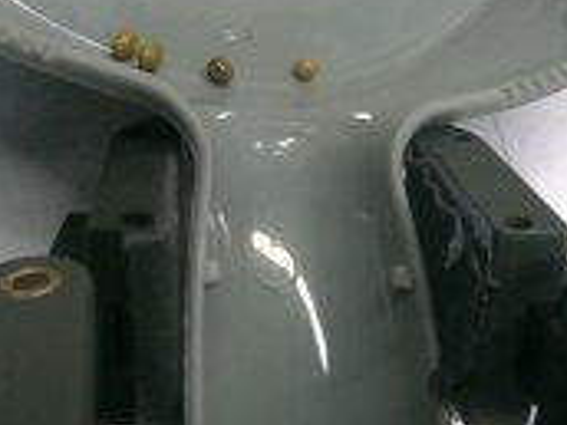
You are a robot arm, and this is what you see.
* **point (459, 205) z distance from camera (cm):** 8.0
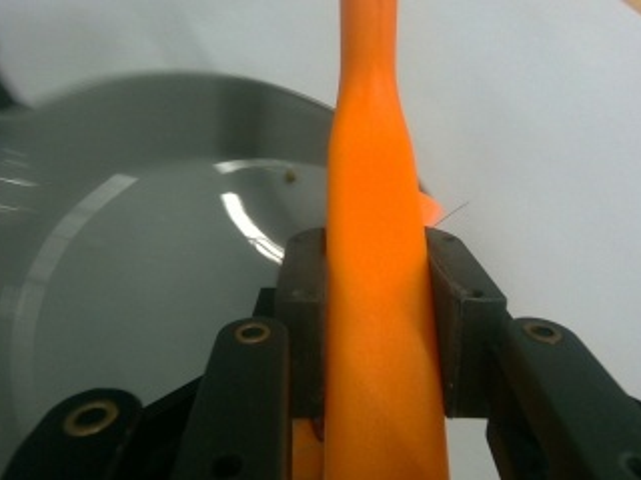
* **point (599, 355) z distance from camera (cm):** 16.9
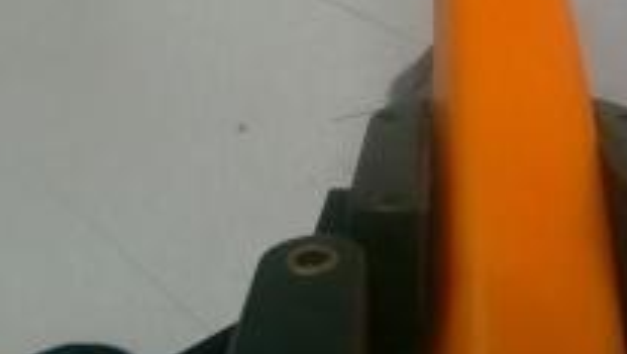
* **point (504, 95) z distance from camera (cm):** 9.0
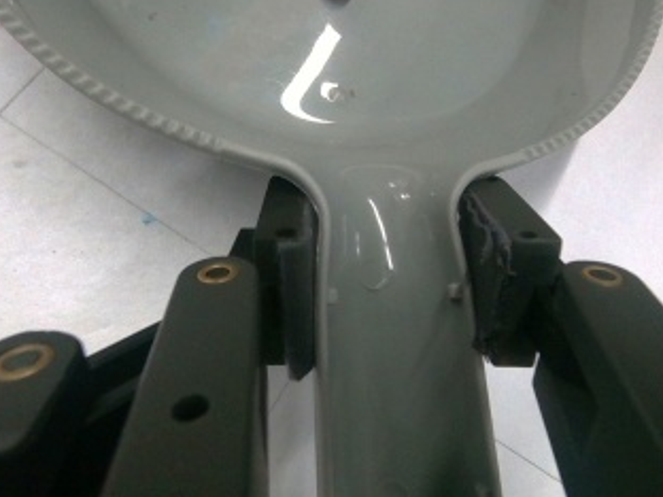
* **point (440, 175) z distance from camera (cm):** 9.7
